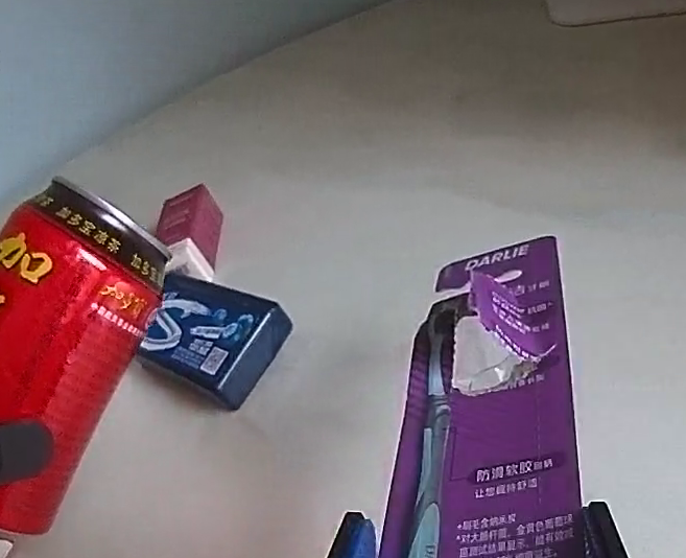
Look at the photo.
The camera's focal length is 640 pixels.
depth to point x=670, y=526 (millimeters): 169
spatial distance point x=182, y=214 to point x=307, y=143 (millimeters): 103
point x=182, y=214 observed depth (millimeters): 365
